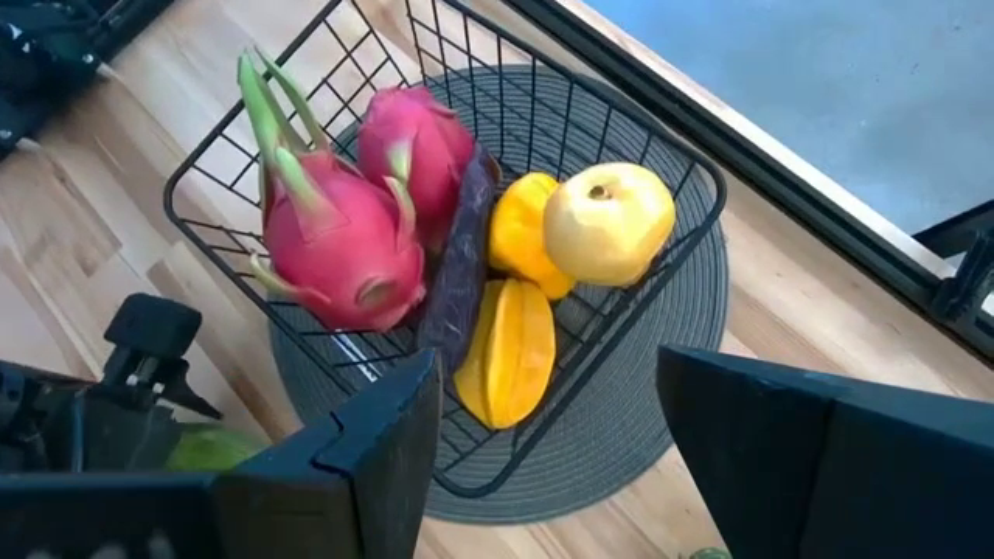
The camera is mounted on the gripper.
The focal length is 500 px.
[request] I want to know how far the pink dragon fruit seen at column 347, row 255 is from the camera.
[reply] It's about 11.3 inches away.
[request] I'm wondering whether the yellow pear seen at column 609, row 219 is less wide than 3.9 inches.
[reply] yes
[request] Checking: how far is the pink dragon fruit seen at column 347, row 255 from the yellow pear seen at column 609, row 219?
[reply] Best guess: 5.9 inches.
